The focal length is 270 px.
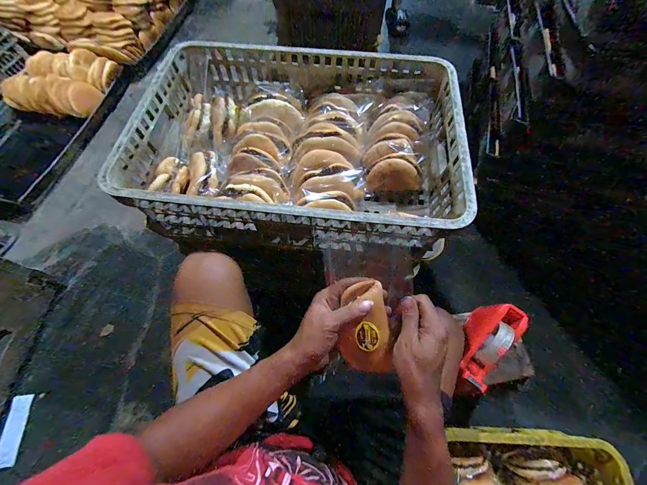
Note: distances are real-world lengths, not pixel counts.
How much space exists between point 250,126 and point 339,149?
199mm

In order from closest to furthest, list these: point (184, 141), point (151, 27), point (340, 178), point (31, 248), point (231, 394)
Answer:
1. point (231, 394)
2. point (340, 178)
3. point (184, 141)
4. point (31, 248)
5. point (151, 27)

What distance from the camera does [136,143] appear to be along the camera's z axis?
501 mm

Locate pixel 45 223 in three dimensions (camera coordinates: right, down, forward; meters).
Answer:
(-1.118, -0.076, 1.094)

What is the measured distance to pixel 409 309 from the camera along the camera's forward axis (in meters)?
0.348

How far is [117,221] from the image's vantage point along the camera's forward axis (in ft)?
3.284

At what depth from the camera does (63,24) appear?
134.8 centimetres

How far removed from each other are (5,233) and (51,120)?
0.595 metres

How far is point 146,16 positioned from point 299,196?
5.431ft

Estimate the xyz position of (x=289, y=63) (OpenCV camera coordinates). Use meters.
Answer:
(-0.077, -0.407, 0.619)

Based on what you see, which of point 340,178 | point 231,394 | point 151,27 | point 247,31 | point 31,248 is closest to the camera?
point 231,394

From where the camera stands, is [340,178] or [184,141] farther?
[184,141]

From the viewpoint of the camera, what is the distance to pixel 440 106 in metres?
0.591

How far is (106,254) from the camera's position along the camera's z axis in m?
0.990

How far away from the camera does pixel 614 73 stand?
0.536 meters

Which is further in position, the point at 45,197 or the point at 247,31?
the point at 247,31

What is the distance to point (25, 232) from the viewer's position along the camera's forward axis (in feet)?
3.417

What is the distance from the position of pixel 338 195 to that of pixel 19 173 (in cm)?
154.6

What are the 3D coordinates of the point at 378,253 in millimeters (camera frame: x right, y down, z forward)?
(103, 21, 507)

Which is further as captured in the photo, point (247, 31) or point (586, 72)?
point (247, 31)

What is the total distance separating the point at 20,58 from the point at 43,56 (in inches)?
8.31

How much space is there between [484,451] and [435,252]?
536mm

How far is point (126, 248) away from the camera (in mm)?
1005
